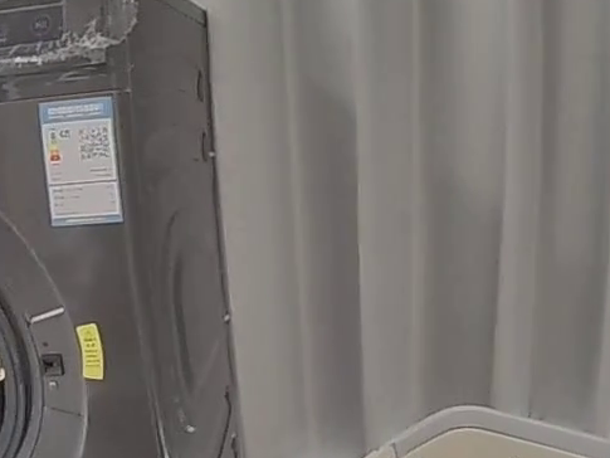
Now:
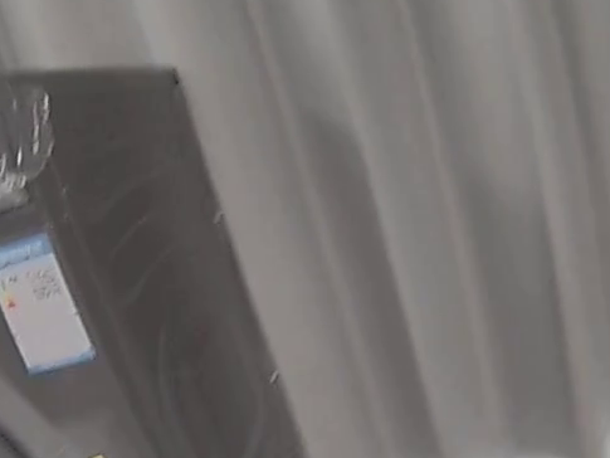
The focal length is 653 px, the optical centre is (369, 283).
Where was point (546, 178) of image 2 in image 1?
[507, 187]
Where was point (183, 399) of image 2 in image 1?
[171, 295]
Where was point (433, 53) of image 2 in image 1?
[430, 59]
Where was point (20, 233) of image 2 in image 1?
[86, 92]
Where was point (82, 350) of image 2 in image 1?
[112, 215]
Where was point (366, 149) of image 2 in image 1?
[358, 126]
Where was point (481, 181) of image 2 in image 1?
[447, 181]
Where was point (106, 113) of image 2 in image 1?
[161, 23]
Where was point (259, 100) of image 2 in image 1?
[270, 62]
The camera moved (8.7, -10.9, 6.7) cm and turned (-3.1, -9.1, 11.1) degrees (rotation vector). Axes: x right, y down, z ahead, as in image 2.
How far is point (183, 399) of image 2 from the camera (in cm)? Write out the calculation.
Match in image 1: (171, 295)
Lens distortion: small
Without the rotation = (171, 295) rotated by (3.1, 9.1, -11.1) degrees = (282, 287)
Disparity in y = 287 − 399 = -112 px
Pixels from centre = 287 − 283 = 4 px
Depth = (focal length × move down − pixels from centre × move ahead) ÷ disparity = (653 × (-10.9) − 4 × 6.7) ÷ (-112) = (-7117.7 − 26.8) ÷ (-112) = -7144.5 ÷ (-112) = 63.8 cm
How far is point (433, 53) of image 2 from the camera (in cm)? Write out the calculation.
Match in image 1: (430, 59)
Lens distortion: too large to triangulate
Depth ≈ 90.1 cm
